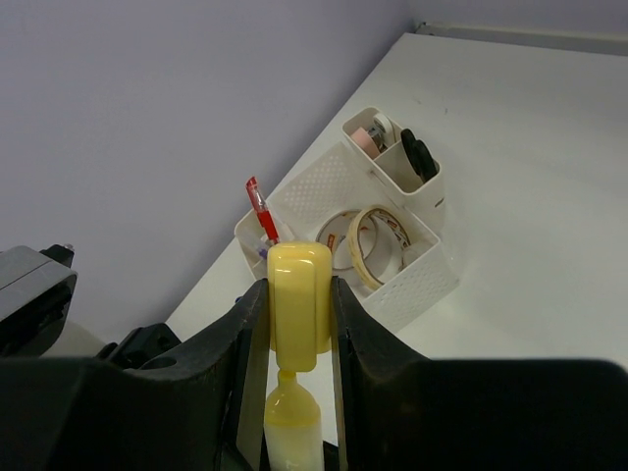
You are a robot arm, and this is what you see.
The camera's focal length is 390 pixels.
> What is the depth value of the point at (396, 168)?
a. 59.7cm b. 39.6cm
b.
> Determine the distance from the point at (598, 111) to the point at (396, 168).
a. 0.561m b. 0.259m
b.
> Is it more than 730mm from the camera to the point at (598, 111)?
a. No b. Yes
a.
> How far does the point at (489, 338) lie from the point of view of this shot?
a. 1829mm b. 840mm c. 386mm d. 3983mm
c.
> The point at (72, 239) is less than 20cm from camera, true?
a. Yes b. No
b.
